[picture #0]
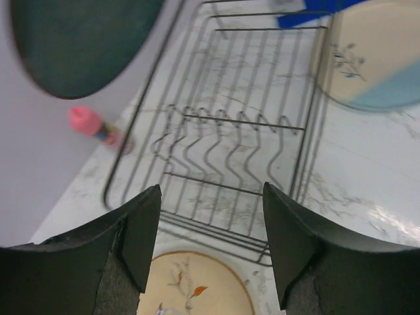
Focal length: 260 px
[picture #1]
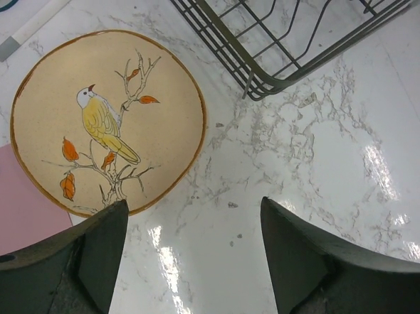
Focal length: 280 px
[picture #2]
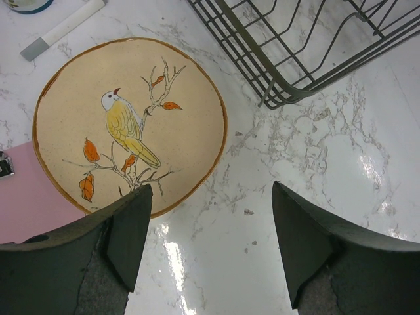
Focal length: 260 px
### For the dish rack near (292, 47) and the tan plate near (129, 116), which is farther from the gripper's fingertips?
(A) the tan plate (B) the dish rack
(B)

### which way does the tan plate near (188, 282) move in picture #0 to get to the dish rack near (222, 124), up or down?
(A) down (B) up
(B)

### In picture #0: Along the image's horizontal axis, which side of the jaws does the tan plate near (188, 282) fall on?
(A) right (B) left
(B)

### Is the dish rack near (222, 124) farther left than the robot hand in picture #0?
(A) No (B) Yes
(A)

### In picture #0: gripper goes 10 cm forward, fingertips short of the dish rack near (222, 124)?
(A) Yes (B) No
(A)

